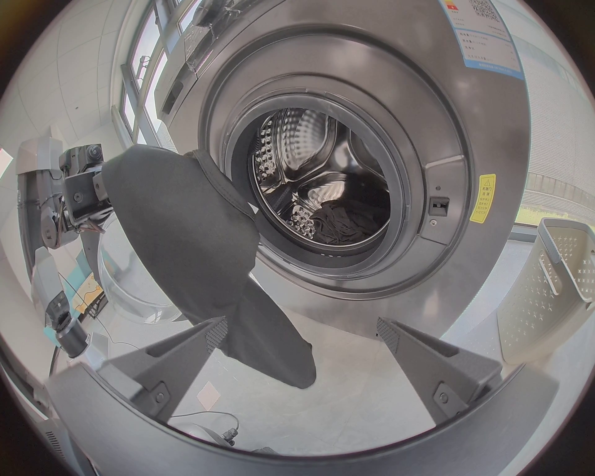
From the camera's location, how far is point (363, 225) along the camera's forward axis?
15.07 inches

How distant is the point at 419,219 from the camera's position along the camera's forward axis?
6.44 inches

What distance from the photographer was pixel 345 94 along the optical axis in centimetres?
12.2

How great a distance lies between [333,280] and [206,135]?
0.382m

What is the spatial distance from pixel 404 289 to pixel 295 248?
0.250 meters

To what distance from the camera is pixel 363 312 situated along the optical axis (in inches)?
13.51

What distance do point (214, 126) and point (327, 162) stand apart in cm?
33.6

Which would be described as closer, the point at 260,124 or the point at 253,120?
the point at 253,120

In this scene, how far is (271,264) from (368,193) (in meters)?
0.348

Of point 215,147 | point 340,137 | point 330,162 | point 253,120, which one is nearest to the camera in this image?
point 253,120

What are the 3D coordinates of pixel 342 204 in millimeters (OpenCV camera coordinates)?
(128, -94, 446)

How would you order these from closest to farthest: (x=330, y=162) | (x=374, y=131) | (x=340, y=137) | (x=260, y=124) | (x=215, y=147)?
1. (x=374, y=131)
2. (x=260, y=124)
3. (x=215, y=147)
4. (x=340, y=137)
5. (x=330, y=162)

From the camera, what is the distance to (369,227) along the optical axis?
38.0 cm

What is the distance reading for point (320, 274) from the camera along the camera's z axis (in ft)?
1.109

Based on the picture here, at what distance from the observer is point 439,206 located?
141 millimetres

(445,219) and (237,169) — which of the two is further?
(237,169)

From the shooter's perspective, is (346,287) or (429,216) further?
(346,287)

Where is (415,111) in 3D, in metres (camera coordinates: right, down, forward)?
(0.105, -0.114, 0.100)

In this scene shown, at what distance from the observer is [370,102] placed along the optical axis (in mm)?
117

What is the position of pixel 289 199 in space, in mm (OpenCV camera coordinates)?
(-30, -140, 582)

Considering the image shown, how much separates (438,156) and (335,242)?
28.7 cm

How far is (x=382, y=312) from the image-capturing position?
30.6 centimetres

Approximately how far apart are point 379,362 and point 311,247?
40.7 cm
